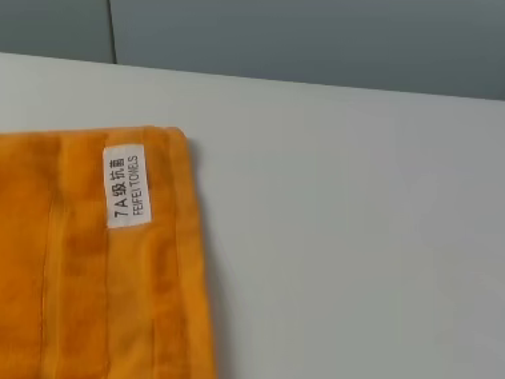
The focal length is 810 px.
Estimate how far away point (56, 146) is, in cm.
54.4
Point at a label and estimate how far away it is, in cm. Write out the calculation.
Location: (125, 184)
Edge pixels: (106, 187), (147, 184)
Size in pixels = √((147 − 106)² + (187 − 184)²) = 41 px
Actual size ≈ 2.6 cm
Distance from the camera = focal length × actual size / size in pixels = 810 × 2.6 / 41 = 51.4 cm
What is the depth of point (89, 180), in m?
0.523
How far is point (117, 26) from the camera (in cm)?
70.4
